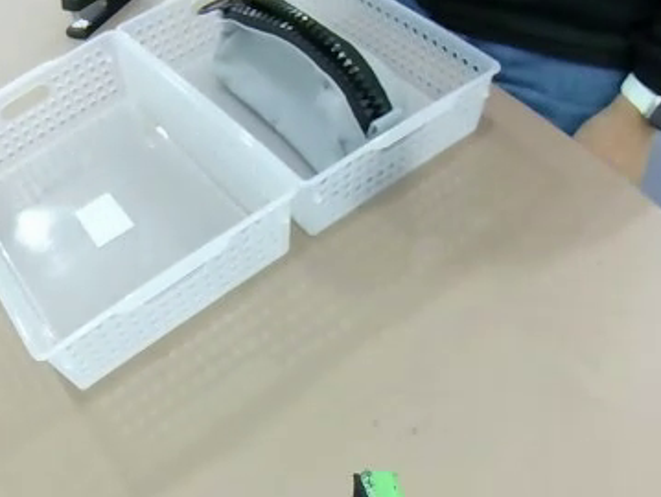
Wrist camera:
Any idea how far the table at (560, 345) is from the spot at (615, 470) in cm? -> 10.0 centimeters
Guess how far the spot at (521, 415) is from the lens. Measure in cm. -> 43.7 centimeters
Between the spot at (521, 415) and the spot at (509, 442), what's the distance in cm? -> 2.2 centimeters
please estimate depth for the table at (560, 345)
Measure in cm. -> 46.3 centimeters
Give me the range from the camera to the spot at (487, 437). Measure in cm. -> 43.3 centimeters
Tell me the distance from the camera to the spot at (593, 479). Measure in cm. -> 39.8 centimeters
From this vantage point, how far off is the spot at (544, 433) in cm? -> 42.5 centimeters
